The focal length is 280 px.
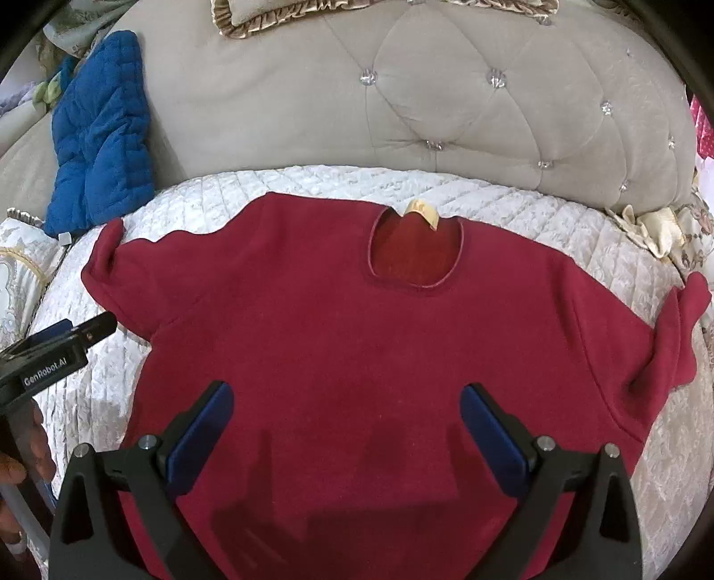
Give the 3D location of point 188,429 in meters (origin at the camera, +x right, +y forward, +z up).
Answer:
(-0.051, 0.071, -0.040)

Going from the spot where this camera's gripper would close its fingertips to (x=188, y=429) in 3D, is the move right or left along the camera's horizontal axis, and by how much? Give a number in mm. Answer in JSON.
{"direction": "left", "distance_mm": 51}

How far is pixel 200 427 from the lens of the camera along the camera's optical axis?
0.077 m

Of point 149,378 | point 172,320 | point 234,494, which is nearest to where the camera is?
point 234,494

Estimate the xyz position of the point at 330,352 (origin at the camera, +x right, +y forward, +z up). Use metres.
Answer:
(-0.010, 0.171, -0.030)

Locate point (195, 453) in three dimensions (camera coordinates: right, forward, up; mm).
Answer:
(-50, 71, -49)

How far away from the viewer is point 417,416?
0.458ft

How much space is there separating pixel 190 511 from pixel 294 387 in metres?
0.110

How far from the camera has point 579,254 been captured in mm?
203

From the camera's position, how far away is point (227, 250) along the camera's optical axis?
0.232 m

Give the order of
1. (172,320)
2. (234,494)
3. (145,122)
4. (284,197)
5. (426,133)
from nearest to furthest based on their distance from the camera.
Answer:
(234,494) → (172,320) → (284,197) → (426,133) → (145,122)

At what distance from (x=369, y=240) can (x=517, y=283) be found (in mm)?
125

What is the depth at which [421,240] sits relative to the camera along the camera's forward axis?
0.696ft

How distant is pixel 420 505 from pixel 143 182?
2.033ft

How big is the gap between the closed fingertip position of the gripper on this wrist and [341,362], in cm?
3.7

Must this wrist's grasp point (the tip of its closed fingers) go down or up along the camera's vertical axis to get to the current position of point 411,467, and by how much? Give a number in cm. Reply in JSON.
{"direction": "down", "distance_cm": 4.9}

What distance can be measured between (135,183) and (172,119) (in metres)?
0.142

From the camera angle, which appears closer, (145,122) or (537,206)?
(537,206)

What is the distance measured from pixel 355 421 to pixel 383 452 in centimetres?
2.3

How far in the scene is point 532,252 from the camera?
196mm

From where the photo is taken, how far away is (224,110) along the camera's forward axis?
0.332 meters

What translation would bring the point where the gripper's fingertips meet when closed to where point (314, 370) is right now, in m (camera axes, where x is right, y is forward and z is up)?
(-0.020, 0.035, -0.004)

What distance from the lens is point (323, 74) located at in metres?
0.261

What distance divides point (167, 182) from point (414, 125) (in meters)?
0.524

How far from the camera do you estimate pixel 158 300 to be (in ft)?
0.680

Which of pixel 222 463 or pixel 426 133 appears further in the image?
pixel 426 133

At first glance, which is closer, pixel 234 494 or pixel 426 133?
pixel 234 494
